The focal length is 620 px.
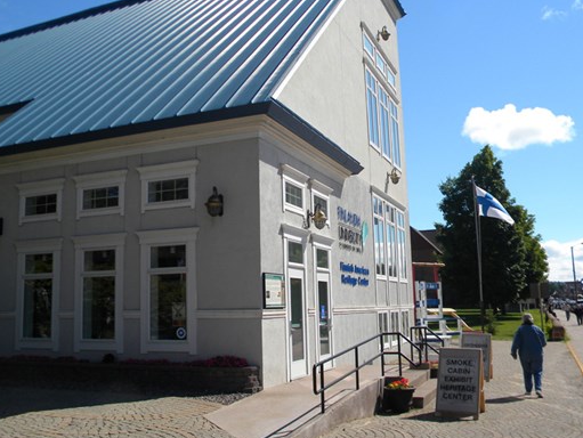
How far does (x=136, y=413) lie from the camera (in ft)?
31.3

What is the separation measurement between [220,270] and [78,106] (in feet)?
19.4

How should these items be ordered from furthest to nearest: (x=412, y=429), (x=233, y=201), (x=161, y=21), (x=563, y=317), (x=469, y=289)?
(x=563, y=317), (x=469, y=289), (x=161, y=21), (x=233, y=201), (x=412, y=429)

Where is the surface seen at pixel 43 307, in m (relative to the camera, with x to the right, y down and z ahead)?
(-5.58, 1.99, 14.01)

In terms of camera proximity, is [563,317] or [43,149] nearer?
[43,149]

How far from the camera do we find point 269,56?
45.4 ft

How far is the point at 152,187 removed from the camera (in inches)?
511

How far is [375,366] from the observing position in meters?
14.8

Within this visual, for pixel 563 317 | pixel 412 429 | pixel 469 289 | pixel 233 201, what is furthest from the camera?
pixel 563 317

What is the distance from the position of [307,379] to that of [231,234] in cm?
342

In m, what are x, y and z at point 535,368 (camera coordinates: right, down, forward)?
(5.26, 3.23, 13.64)

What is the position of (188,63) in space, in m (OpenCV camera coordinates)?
(-2.50, -3.79, 15.05)

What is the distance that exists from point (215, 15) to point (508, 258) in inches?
1401

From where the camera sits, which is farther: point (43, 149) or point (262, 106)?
point (43, 149)

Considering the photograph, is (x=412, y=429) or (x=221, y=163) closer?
(x=412, y=429)

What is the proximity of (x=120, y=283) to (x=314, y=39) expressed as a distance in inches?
292

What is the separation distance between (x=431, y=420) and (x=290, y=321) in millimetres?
3374

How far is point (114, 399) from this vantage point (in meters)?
10.6

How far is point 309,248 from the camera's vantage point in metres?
14.0

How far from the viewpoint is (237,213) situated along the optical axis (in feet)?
39.4

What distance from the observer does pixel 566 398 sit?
13555 millimetres

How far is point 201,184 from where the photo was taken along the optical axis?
12407 millimetres

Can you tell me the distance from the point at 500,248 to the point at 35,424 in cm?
4349
